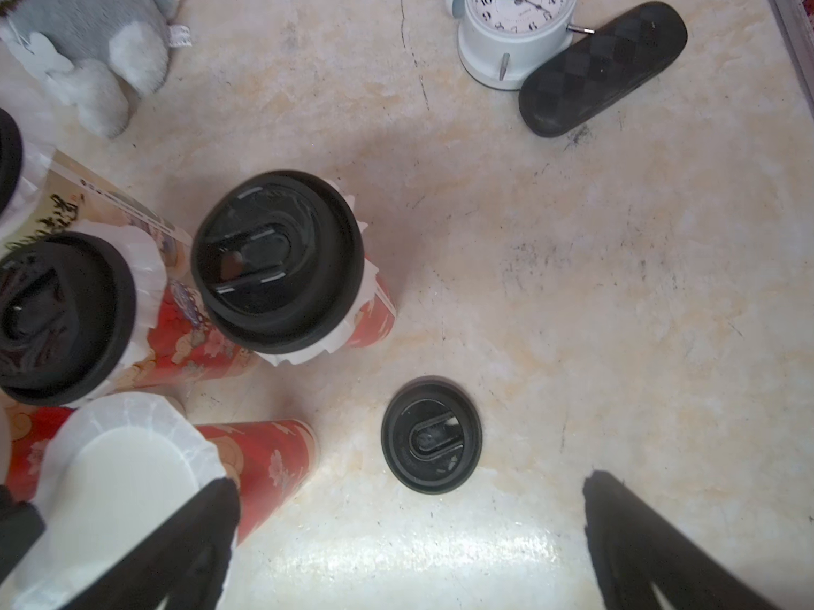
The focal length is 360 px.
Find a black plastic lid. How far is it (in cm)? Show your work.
Location: (430, 424)
Edge pixels: (382, 435), (481, 435)
Size in the image = 481 − 382 = 99 px
Actual size ≈ 8.6 cm
Distance = focal length × actual size / size in the image = 360 × 8.6 / 99 = 31.3 cm
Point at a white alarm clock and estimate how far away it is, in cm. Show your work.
Location: (512, 30)
Edge pixels: (458, 38), (571, 38)
Size in the image = 571 − 458 = 113 px
Actual size ≈ 11.1 cm
Distance = focal length × actual size / size in the image = 360 × 11.1 / 113 = 35.4 cm
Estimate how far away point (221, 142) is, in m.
0.42
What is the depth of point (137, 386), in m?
0.23
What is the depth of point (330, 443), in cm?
33.6
